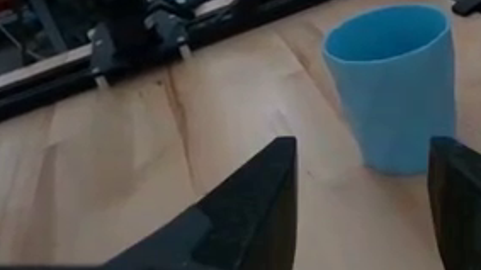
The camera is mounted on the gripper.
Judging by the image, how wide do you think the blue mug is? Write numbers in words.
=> Eight centimetres.
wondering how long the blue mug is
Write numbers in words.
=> Twelve centimetres.
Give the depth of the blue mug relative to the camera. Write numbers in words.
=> Forty-one centimetres.
